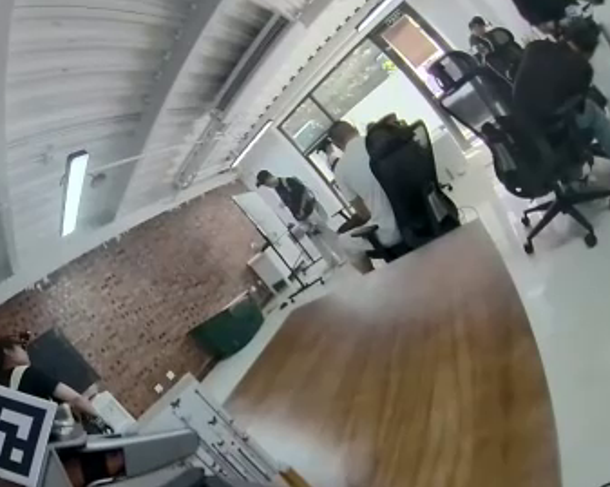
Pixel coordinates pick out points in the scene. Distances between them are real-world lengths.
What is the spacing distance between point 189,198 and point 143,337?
9.973 feet

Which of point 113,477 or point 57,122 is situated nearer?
point 113,477

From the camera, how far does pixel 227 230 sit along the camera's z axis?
5.385 metres

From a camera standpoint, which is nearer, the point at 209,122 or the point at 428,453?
the point at 428,453

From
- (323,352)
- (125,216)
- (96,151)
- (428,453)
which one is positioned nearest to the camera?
(428,453)

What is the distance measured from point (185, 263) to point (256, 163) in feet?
8.640

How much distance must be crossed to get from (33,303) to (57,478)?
12.245 ft

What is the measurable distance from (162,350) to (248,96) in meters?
3.845

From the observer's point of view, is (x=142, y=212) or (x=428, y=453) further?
(x=142, y=212)

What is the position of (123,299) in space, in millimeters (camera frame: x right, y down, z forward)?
(-2392, 653, 3105)

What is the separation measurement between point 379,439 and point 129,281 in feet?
13.016

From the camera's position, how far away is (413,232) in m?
1.671

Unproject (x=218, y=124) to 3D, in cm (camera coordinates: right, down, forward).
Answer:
(-122.7, -192.2, 425.6)

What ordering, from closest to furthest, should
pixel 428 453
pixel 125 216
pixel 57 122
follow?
pixel 428 453 → pixel 57 122 → pixel 125 216

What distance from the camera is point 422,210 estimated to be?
5.470 feet

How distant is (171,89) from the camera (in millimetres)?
2755

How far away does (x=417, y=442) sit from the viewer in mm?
244

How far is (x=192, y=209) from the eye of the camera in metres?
5.101

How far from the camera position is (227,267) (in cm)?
480.3

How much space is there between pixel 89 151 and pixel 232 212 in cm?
342.4

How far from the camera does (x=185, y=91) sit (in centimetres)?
338.3

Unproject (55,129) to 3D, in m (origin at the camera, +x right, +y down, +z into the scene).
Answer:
(-2.133, -1.270, 1.918)

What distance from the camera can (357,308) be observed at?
626 millimetres
